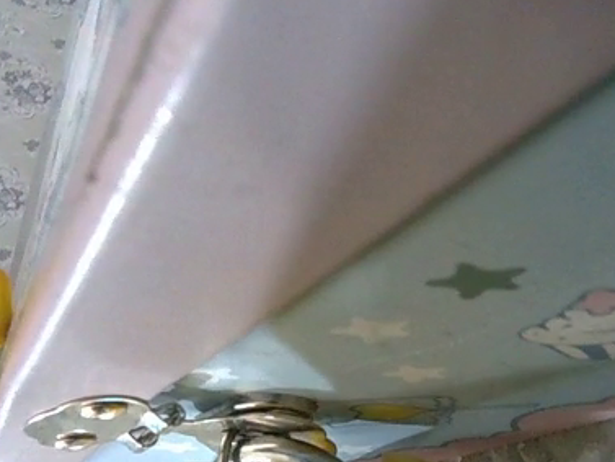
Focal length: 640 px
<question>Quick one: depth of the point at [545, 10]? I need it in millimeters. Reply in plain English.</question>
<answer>In this image, the depth of the point at [545, 10] is roughly 32mm.</answer>
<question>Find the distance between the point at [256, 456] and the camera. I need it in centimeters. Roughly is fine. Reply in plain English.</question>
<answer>Seen from the camera, the point at [256, 456] lies at a depth of 8cm.</answer>
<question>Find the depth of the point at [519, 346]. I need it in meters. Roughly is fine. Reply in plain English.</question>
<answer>From the lens, the point at [519, 346] is about 0.06m away.</answer>
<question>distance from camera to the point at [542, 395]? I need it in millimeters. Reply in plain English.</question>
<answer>The distance between the lens and the point at [542, 395] is 78mm.</answer>
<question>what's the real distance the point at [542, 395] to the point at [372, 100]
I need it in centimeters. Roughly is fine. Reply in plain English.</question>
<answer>Measured point to point, the point at [542, 395] and the point at [372, 100] are 6cm apart.</answer>
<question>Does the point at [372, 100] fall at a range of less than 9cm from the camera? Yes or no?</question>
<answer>yes</answer>
